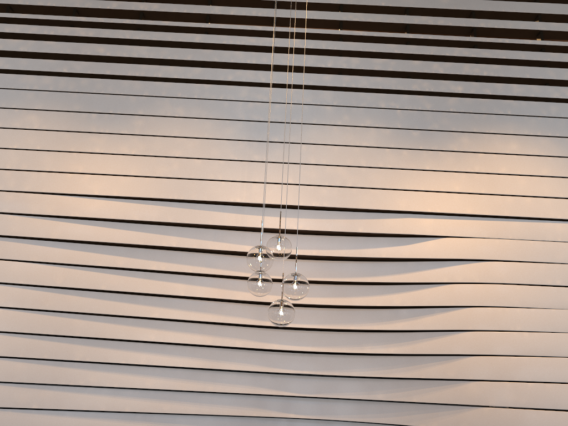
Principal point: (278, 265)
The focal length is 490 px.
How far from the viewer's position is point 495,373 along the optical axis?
138 inches

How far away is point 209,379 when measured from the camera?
157 inches

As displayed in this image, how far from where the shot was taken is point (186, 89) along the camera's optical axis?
4.06 metres

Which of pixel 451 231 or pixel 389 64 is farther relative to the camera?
pixel 389 64

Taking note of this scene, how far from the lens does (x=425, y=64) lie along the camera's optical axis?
4.16 meters

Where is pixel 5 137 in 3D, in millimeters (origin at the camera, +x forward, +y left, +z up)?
(3917, 2187, 1026)

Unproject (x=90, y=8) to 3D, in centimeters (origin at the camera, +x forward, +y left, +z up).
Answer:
(435, 167, 229)

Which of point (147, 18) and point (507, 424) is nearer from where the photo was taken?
point (507, 424)

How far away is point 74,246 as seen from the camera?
12.5 ft

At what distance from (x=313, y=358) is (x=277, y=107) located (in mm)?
2098

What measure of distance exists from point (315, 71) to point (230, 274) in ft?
6.23

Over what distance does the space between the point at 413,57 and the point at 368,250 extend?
1795 millimetres

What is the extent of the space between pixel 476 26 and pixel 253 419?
13.0 feet

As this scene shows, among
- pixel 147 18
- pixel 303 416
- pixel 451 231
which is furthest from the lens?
pixel 147 18

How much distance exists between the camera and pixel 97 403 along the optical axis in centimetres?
374

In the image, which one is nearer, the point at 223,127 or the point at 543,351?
the point at 543,351

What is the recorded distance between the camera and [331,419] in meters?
4.11

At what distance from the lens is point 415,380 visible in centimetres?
383

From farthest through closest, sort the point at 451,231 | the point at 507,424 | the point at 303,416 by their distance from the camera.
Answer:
1. the point at 303,416
2. the point at 451,231
3. the point at 507,424

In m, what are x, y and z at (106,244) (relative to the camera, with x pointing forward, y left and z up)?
(3.85, 1.36, 0.17)

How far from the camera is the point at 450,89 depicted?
4099 mm

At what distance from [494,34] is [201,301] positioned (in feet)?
11.6

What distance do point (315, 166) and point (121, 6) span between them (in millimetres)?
2307
